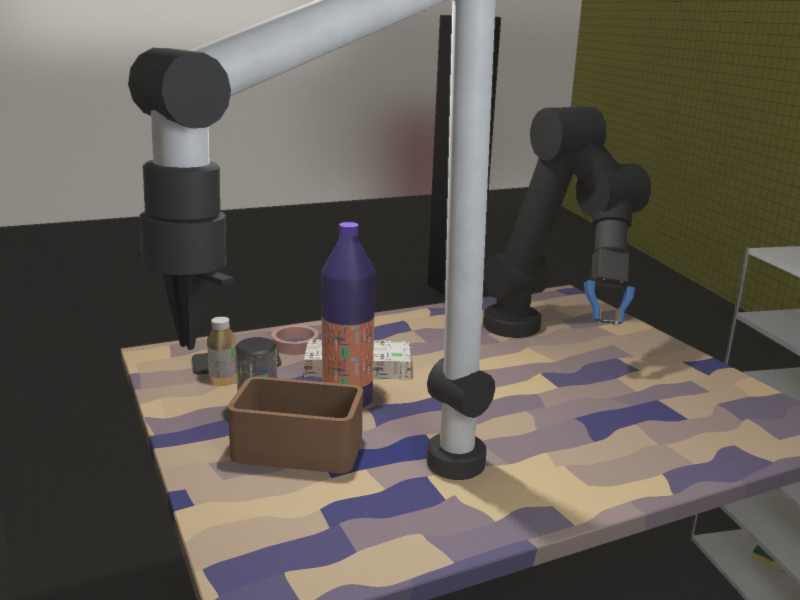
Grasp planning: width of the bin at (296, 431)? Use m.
0.20 m.
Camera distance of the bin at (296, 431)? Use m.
1.11 m.
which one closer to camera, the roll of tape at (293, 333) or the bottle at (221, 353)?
The bottle.
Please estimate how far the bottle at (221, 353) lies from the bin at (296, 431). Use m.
0.31 m.
